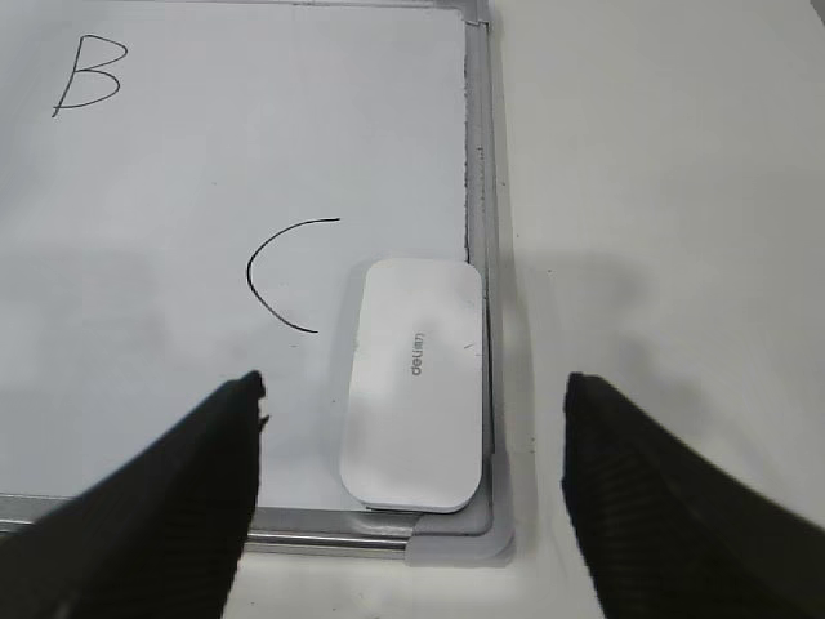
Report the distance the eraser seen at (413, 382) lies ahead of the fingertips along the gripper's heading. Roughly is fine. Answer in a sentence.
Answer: The gripper's remaining advance to be level with the eraser seen at (413, 382) is 14 cm.
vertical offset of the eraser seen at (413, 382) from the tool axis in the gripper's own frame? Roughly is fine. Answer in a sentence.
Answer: The TCP, moving up or down in the gripper's own frame to center on the eraser seen at (413, 382), needs to go 9 cm down.
